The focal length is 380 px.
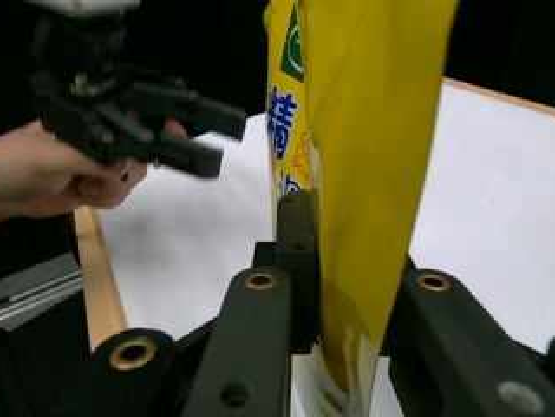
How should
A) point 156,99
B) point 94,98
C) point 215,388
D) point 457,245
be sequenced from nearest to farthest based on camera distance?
point 215,388 → point 94,98 → point 156,99 → point 457,245

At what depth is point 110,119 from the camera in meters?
0.223

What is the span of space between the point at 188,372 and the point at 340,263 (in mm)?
34

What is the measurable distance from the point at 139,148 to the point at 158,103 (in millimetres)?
49

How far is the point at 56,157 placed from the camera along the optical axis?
24.8 centimetres

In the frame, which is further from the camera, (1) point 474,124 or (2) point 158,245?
(1) point 474,124

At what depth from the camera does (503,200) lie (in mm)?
325

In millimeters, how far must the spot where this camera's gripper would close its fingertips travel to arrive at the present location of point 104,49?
197

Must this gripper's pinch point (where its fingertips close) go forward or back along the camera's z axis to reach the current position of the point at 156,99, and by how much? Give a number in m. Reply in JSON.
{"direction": "forward", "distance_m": 0.143}

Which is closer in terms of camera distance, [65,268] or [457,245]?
[457,245]

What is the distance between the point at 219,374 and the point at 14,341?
18.36 inches

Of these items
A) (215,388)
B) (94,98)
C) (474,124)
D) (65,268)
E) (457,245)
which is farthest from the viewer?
(65,268)

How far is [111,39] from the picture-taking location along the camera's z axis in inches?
9.33

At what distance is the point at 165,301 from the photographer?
0.299 m

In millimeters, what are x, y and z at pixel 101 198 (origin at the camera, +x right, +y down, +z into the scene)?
(-134, -7, 292)

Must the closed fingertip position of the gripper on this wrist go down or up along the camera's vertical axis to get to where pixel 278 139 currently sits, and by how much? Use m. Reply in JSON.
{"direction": "up", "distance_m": 0.034}

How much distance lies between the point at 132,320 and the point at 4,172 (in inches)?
5.34

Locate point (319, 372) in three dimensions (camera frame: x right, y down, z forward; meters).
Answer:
(0.011, 0.041, 0.095)

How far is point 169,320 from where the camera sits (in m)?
0.283

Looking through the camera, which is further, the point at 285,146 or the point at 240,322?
the point at 285,146

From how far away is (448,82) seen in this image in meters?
0.551

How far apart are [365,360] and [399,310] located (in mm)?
12

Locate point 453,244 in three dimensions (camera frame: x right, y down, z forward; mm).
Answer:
(141, 28, 295)

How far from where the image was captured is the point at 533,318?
0.768 ft

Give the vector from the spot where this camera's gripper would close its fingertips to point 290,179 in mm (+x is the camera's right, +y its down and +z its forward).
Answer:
(-8, -17, 33)

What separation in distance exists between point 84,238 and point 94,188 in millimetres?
125

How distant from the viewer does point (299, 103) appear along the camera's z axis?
0.412 feet
